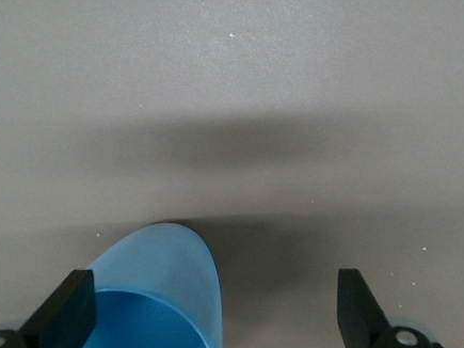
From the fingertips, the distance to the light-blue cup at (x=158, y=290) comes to 2.3 centimeters.
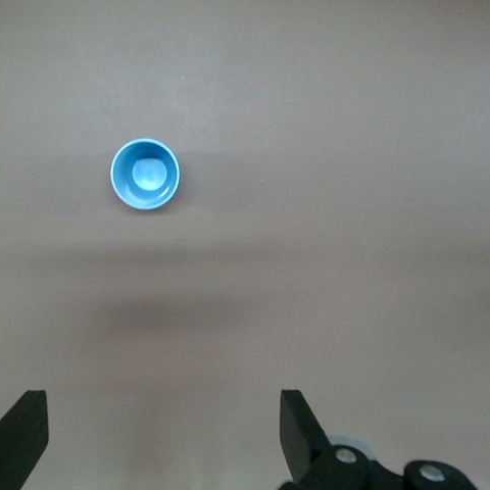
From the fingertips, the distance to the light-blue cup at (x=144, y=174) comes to 39.7 centimeters.
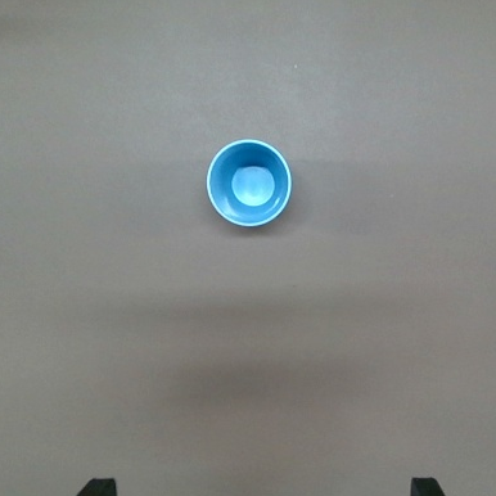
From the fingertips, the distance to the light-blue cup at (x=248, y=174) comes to 41.8 centimeters.
